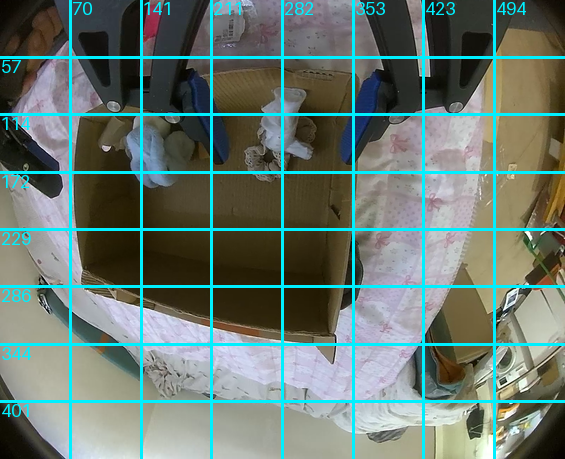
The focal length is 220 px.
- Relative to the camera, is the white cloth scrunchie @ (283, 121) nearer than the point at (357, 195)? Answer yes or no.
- Yes.
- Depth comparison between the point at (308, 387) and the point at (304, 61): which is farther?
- The point at (308, 387) is deeper.
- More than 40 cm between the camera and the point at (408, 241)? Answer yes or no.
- No.
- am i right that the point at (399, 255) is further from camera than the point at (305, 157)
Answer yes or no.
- Yes.
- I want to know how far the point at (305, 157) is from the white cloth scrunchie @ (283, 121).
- Roughly 4.8 cm in a straight line.
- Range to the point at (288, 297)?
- Around 19.0 cm.
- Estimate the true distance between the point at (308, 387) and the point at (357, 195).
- roughly 76.3 cm
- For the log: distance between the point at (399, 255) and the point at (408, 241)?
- I get 2.7 cm.
